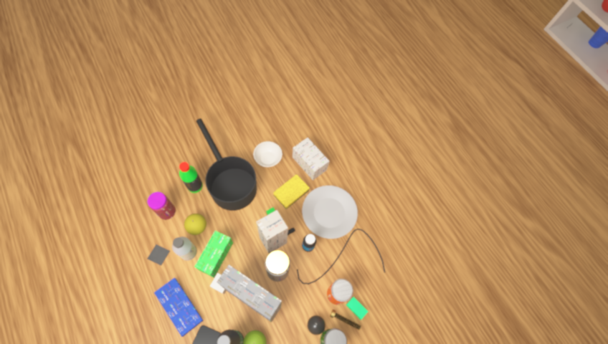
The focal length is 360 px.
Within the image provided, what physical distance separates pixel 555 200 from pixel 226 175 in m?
1.236

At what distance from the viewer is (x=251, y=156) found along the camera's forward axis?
4.484 feet

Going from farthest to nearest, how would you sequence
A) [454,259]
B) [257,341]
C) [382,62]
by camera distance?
1. [382,62]
2. [454,259]
3. [257,341]

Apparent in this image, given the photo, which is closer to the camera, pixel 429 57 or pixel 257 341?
pixel 257 341

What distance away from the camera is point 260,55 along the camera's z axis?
1570 millimetres

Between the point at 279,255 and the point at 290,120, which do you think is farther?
the point at 290,120

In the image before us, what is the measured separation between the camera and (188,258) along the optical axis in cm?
116.9

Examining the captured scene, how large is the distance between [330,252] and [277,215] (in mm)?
278

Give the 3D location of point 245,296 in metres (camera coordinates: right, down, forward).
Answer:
(-0.154, 0.328, 0.954)

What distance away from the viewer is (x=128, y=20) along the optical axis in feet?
5.273

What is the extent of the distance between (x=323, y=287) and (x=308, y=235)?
0.184 metres

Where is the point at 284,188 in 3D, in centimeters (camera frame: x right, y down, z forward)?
(-7.0, 5.8, 129.3)

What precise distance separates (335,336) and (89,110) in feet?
4.006

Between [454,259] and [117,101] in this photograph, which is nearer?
[454,259]

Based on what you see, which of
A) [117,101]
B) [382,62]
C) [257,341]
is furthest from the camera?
[382,62]

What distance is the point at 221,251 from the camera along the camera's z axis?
1.141 metres

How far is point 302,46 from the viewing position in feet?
5.270

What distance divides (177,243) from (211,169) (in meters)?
0.286

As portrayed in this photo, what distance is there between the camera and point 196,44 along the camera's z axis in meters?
1.573

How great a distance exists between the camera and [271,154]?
1.371 meters

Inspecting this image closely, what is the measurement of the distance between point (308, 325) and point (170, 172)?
720 mm

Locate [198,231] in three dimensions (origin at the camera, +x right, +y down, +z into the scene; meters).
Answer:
(-0.347, 0.194, 1.188)

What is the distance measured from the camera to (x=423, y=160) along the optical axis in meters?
1.404
